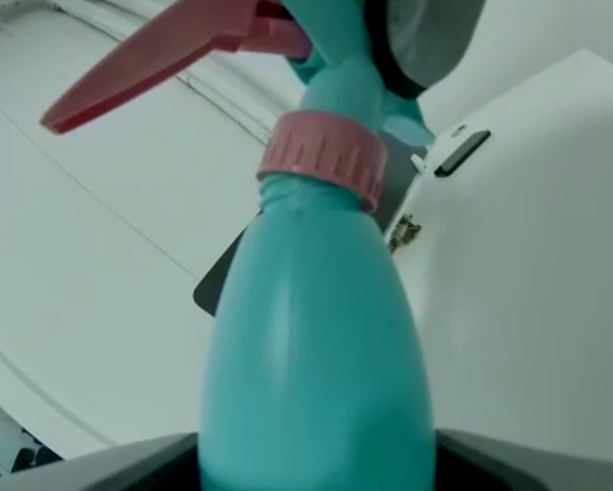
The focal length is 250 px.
Euclidean the spot at pixel (323, 339)–the spot at pixel (464, 344) (centimetres): 24.0
measured depth of the spot at pixel (464, 344) (centimetres): 22.0
depth order the spot at pixel (255, 140) vs the spot at pixel (391, 173) - farther: spot at pixel (255, 140)
distance between the spot at pixel (391, 173) and the spot at pixel (255, 140) (centimetres): 47.0
real distance the spot at pixel (201, 302) to the spot at pixel (123, 428) (centimetres): 40.0
